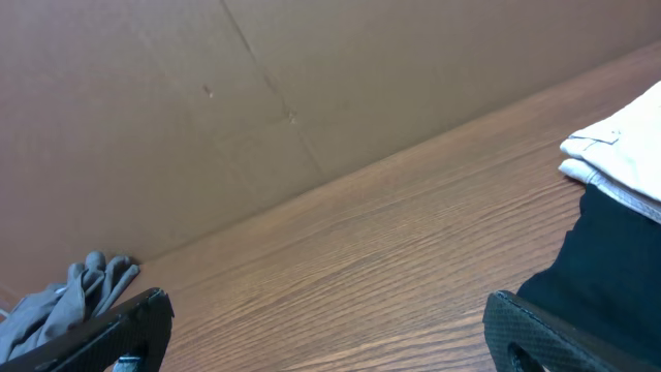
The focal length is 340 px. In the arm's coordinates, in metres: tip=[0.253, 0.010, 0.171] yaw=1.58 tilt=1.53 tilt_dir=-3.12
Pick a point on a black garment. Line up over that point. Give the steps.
Black garment: pixel (597, 288)
Going straight down, the gripper lands: below the picture
Gap right in the picture ≈ 0.131 m
Gap up in the picture ≈ 0.115 m
Picture right, in the arm's axes = (cos(yaw), sin(yaw)) = (cos(1.58), sin(1.58)) = (-0.009, 1.000)
Picture up, in the arm's axes = (-sin(yaw), cos(yaw)) = (-1.000, -0.009)
Move = gap right * picture right + gap up * picture up = 0.131 * (-0.009, 1.000) + 0.115 * (-1.000, -0.009) = (-0.116, 0.130) m
Target = tip + move = (0.253, 0.010) + (-0.116, 0.130) = (0.137, 0.140) m
Length of the move = sqrt((-0.116)^2 + 0.130^2) = 0.174 m
Already lined up (within 0.02 m)? 0.174 >= 0.02, so no
